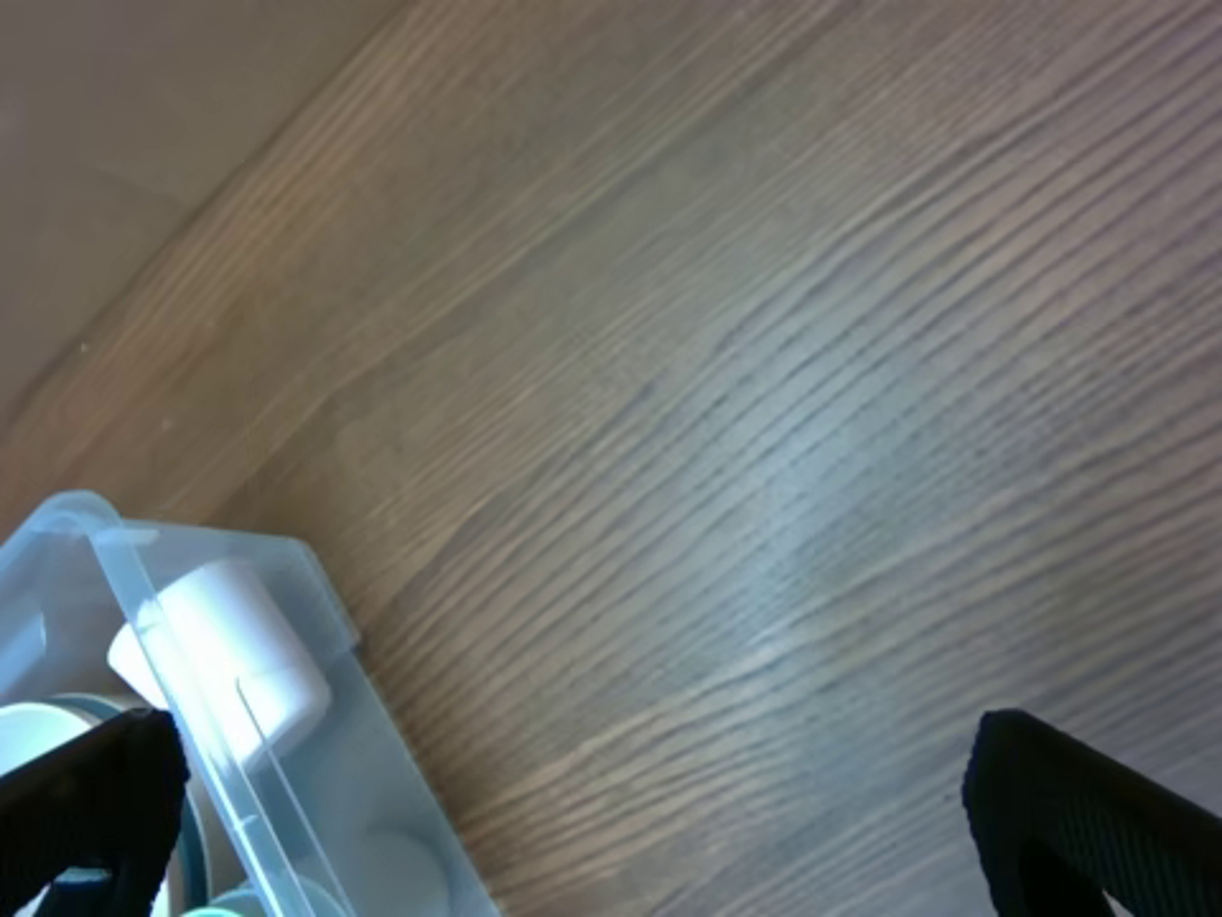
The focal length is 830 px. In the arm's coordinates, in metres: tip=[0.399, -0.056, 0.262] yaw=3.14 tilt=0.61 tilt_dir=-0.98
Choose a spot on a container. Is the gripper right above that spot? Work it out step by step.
Container: at (14, 640)
Where the gripper would land: (802, 578)
Offset right in the image ≈ -0.349 m
Offset up in the image ≈ -0.034 m
Image right, in the arm's axes = (cos(yaw), sin(yaw)) = (cos(3.14), sin(3.14)) = (-1.000, 0.002)
Image up, in the arm's axes = (-sin(yaw), cos(yaw)) = (-0.002, -1.000)
Move = offset right * image right + offset up * image up = -0.349 * (-1.000, 0.002) + (-0.034) * (-0.002, -1.000) = (0.349, 0.033) m
New position = tip + move = (0.399, -0.056) + (0.349, 0.033) = (0.748, -0.023) m
Distance to move = sqrt(0.349^2 + 0.033^2) = 0.351 m
Lined up (within 0.02 m)? 0.351 >= 0.02, so no
